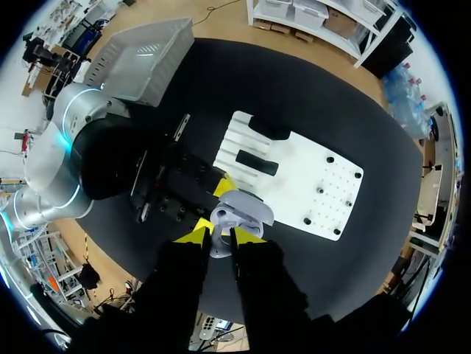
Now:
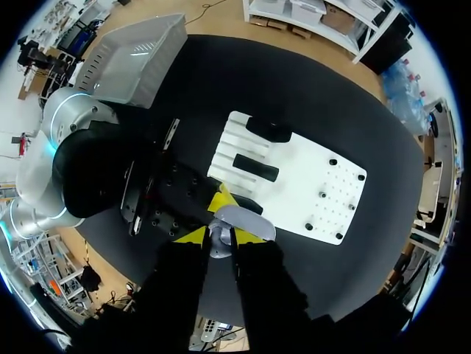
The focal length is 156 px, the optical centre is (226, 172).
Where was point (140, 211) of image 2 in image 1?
[149, 197]
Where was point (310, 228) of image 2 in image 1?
[309, 222]
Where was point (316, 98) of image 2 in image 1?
[315, 100]
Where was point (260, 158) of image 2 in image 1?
[261, 155]
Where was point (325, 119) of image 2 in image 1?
[323, 120]
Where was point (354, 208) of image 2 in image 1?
[351, 205]
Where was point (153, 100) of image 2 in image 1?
[161, 99]
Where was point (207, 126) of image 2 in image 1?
[212, 124]
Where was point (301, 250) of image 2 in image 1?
[300, 244]
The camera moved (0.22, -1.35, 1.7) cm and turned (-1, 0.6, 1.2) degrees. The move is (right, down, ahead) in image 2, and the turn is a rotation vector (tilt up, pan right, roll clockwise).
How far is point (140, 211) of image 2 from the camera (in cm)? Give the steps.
Match in image 1: (149, 197)
Lens distortion: too large to triangulate
Depth ≈ 13.2 cm
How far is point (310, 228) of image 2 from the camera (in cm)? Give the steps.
Match in image 1: (309, 222)
Lens distortion: too large to triangulate
Depth ≈ 22.8 cm
